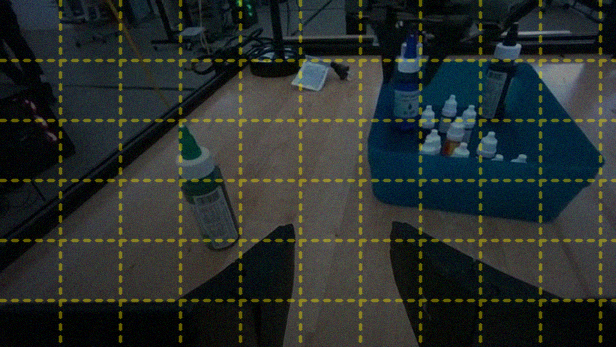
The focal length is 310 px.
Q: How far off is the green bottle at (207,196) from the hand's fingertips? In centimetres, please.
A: 17.5
